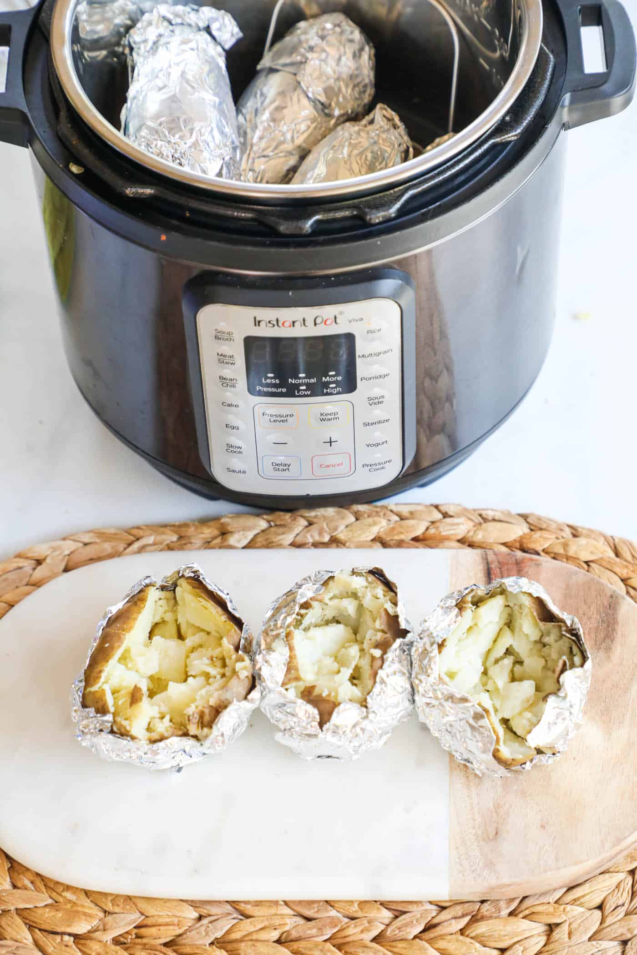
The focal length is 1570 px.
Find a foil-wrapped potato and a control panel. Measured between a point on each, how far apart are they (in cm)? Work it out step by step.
Foil-wrapped potato: pixel (501, 675), depth ≈ 80.7 cm
Control panel: pixel (304, 394), depth ≈ 81.2 cm
Difference across the image ≈ 17.8 cm
Depth difference = 81.2 - 80.7 = 0.5 cm
Distance = sqrt(difference across the image^2 + depth difference^2) = sqrt(17.8^2 + 0.5^2) = 17.8 cm
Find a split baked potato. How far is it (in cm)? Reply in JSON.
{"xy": [509, 665], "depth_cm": 81.0}
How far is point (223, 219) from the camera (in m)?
0.767
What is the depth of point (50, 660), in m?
0.873
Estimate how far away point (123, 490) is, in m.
0.994
